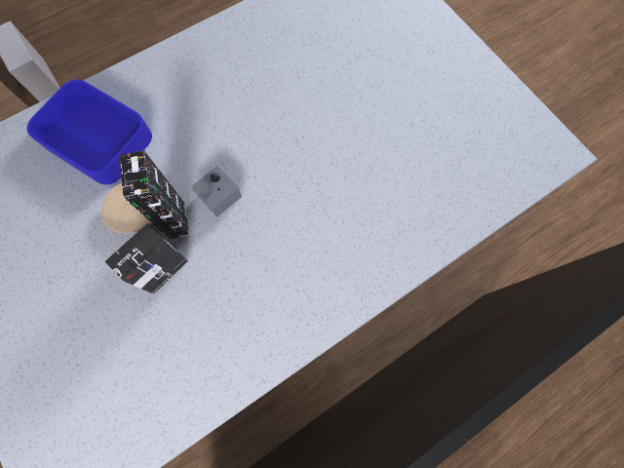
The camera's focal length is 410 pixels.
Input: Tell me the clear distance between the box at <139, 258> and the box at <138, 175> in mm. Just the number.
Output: 13
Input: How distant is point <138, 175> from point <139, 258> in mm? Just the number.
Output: 125
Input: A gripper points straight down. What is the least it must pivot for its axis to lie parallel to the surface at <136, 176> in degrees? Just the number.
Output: 90
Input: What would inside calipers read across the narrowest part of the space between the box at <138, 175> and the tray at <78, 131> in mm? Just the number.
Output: 108
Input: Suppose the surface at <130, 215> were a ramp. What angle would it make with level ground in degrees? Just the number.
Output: 0
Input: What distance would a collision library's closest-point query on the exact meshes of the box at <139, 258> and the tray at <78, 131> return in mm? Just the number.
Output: 173
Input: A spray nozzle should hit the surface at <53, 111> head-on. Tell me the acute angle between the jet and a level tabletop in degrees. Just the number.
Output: 0
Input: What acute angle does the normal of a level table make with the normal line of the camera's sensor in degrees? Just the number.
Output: 17
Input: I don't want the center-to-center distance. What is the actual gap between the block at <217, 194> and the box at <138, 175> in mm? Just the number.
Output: 26
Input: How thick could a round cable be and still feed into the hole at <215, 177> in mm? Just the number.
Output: 19
